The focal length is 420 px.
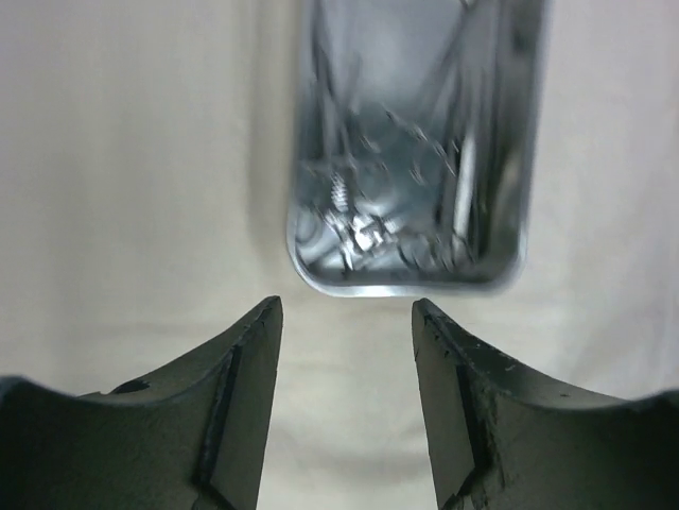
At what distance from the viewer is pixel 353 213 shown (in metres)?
0.28

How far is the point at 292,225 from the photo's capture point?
0.27 meters

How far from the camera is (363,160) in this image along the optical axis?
0.28 metres

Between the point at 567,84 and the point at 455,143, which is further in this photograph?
the point at 567,84

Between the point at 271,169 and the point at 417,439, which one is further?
the point at 417,439

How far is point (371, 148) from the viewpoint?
10.91 inches

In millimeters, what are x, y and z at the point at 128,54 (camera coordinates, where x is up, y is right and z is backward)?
(111, -120, -227)

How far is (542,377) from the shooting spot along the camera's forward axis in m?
0.08

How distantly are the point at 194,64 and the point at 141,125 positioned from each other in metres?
0.05

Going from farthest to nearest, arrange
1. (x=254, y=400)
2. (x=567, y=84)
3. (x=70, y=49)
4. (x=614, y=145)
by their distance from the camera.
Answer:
(x=614, y=145) > (x=567, y=84) > (x=70, y=49) > (x=254, y=400)

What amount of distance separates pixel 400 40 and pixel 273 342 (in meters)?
0.23

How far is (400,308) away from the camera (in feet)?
0.98

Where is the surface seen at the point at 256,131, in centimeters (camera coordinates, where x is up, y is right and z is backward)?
(7.6, -5.4, -25.3)

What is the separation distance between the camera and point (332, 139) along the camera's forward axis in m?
0.27

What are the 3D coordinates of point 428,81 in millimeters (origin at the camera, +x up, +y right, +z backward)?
(121, 58, -286)

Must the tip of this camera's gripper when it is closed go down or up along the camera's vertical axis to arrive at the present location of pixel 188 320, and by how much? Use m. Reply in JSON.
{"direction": "down", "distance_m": 0.020}

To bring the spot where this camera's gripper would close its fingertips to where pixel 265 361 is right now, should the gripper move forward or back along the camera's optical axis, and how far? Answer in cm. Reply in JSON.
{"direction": "back", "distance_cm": 2.5}

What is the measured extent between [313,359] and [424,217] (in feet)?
0.41

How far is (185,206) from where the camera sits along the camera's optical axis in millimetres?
245

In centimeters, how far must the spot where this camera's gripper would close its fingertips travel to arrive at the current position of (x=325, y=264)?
12.8

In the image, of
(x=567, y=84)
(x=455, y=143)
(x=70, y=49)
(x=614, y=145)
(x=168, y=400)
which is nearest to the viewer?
(x=168, y=400)

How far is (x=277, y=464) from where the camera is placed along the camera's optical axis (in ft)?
0.92

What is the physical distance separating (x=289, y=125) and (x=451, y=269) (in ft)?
0.50

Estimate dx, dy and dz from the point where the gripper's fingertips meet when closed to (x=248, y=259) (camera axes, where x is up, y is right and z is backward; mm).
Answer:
(17, -61, -110)

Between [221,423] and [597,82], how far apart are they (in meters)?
0.39

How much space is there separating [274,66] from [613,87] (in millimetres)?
282

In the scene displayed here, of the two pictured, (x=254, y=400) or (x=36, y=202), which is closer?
(x=254, y=400)
